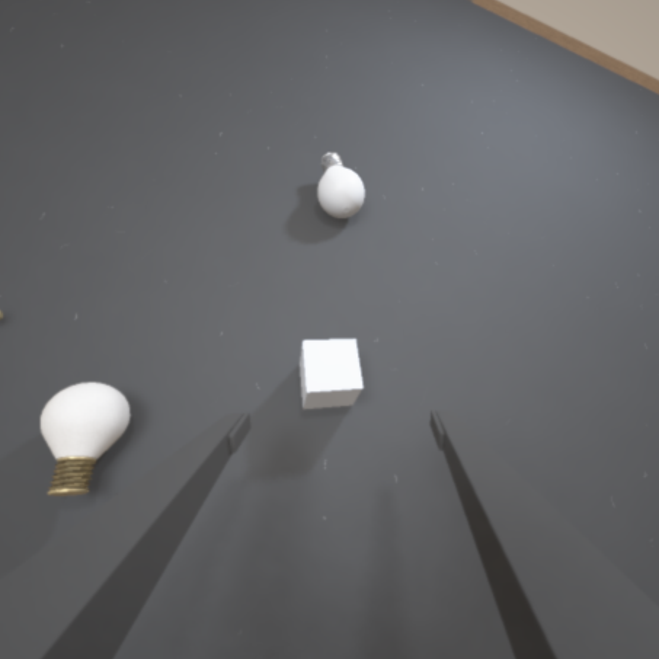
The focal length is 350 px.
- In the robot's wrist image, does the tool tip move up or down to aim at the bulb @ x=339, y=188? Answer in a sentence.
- To point right at the bulb @ x=339, y=188, the image-frame shift for the gripper is up.
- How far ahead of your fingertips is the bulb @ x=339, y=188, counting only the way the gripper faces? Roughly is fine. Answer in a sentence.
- Projected onto the approach axis, the distance from the fingertips to the bulb @ x=339, y=188 comes to 15 centimeters.
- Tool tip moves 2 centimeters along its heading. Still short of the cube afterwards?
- Yes.
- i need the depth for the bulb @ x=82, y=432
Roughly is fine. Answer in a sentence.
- The bulb @ x=82, y=432 has a depth from the camera of 15 centimeters.
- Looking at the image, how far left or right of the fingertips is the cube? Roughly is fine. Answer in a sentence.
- The left/right gap between the gripper fingers and the cube measures 1 centimeter left.
